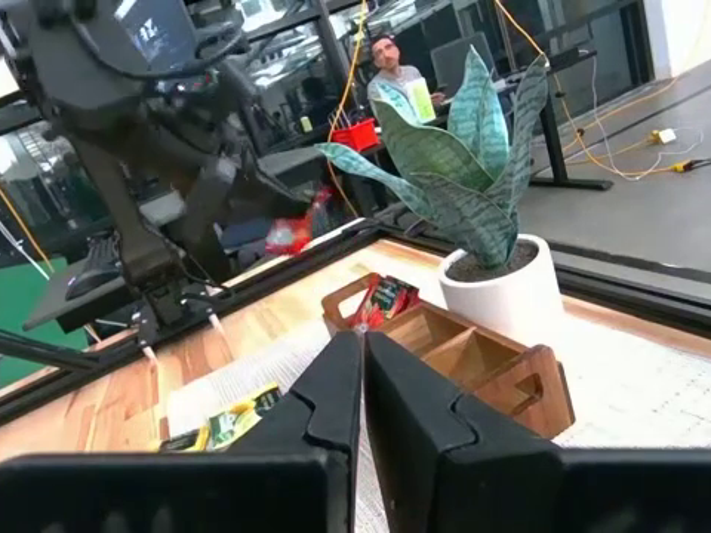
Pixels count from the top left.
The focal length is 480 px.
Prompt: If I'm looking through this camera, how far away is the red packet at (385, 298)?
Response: About 0.47 metres.

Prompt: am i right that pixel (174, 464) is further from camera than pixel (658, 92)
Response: No.

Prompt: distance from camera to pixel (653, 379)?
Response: About 0.33 metres.

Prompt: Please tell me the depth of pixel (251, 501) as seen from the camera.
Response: About 0.03 metres.

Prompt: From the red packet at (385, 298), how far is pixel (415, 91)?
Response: About 2.30 metres.

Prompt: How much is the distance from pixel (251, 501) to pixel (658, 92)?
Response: About 5.54 metres.

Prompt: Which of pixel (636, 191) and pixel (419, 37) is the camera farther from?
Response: Pixel (419, 37).

